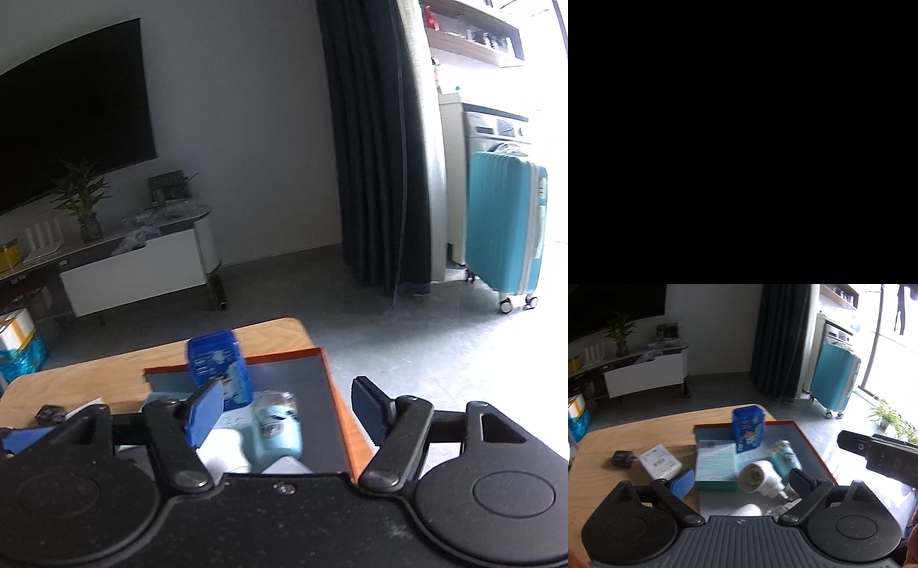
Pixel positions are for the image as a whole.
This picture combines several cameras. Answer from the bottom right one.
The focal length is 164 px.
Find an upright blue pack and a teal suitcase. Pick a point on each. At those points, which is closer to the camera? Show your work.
Upright blue pack: pixel (748, 429), depth ≈ 30.2 cm
Teal suitcase: pixel (835, 380), depth ≈ 109.2 cm
Depths: 30.2 < 109.2
Closer: upright blue pack
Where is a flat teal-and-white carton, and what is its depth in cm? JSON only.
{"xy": [717, 465], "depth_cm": 26.0}
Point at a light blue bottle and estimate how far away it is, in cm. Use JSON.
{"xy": [784, 459], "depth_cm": 27.2}
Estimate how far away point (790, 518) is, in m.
0.06
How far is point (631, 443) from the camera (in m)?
0.32
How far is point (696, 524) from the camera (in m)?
0.06
